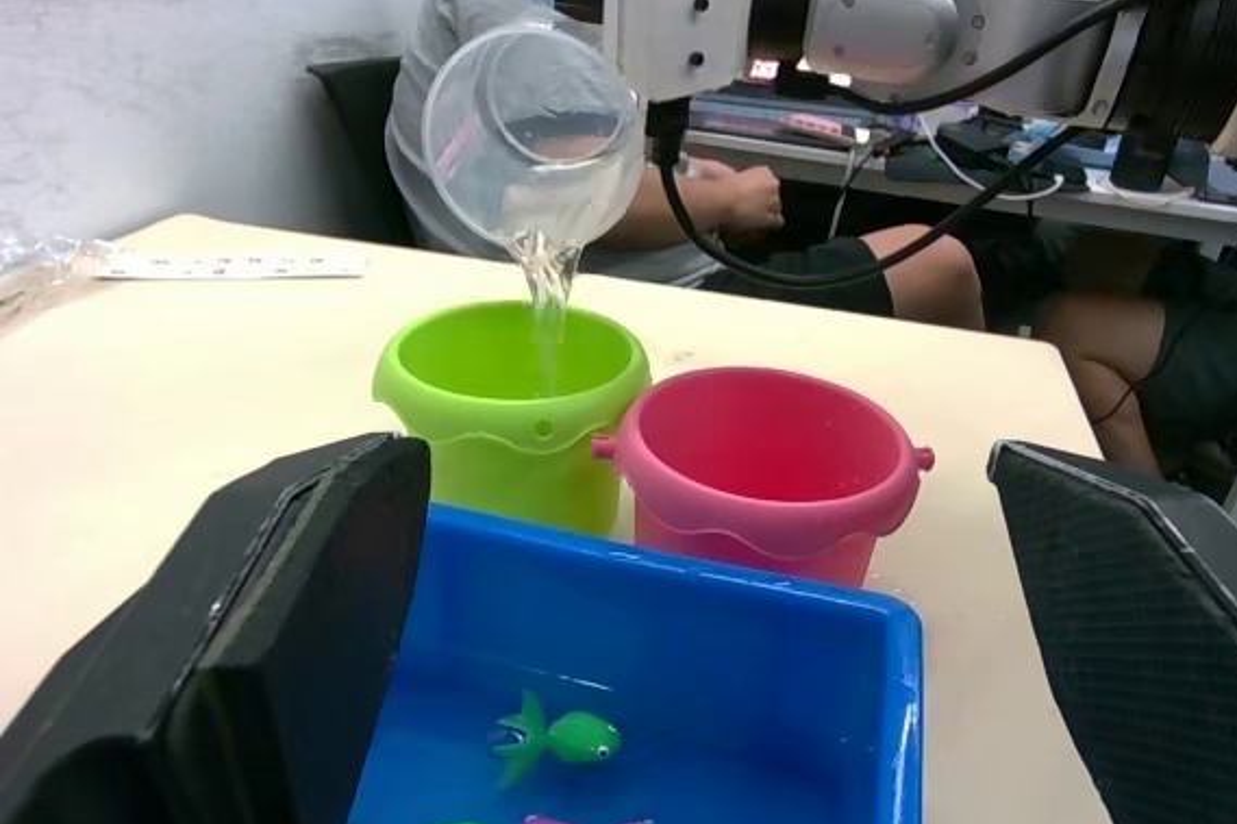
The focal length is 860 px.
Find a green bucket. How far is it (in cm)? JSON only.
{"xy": [461, 370], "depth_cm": 39.9}
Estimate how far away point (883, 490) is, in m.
0.295
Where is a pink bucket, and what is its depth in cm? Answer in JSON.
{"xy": [766, 468], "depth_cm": 37.8}
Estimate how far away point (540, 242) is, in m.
0.352
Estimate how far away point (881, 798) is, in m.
0.206
